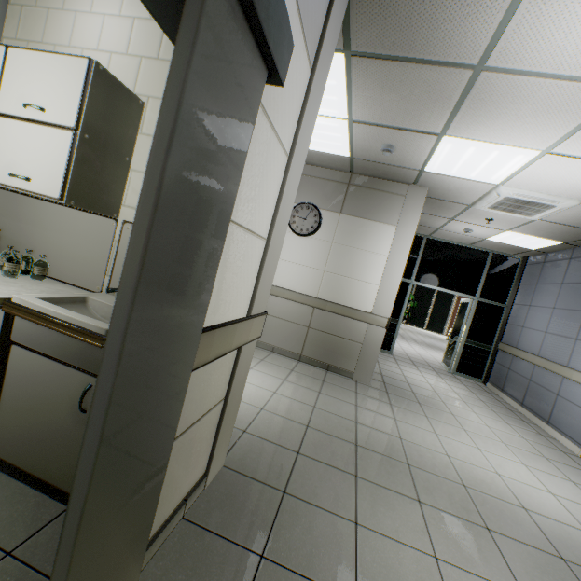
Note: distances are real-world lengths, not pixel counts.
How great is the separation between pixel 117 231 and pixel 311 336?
3621mm

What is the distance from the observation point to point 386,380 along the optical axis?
5.40 metres

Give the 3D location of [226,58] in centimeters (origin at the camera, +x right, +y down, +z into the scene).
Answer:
(-18, -63, 82)

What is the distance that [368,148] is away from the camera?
394 cm

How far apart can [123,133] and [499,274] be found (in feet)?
27.5

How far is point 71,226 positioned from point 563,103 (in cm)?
385

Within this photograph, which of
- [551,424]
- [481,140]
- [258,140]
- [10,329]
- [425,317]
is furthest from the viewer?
[425,317]

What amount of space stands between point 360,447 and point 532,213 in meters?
4.23

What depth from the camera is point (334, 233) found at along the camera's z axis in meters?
5.03

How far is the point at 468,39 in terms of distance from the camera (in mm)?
2013

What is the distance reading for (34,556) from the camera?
129 centimetres

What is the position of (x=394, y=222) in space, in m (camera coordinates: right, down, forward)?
(1.67, -1.10, 4.82)

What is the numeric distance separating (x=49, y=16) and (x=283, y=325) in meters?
4.33

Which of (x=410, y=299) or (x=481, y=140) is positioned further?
(x=410, y=299)

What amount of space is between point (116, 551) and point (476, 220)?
6.51 m

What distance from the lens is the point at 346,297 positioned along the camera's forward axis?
4996 mm

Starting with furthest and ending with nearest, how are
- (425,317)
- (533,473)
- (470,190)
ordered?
(425,317) > (470,190) > (533,473)

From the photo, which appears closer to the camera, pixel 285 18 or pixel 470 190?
pixel 285 18

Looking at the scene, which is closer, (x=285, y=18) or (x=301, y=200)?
(x=285, y=18)

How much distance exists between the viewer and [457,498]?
8.19 feet

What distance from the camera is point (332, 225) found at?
5034 millimetres

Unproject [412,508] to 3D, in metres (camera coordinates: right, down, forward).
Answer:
(0.91, 1.63, 2.22)

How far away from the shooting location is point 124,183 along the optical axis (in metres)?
2.04
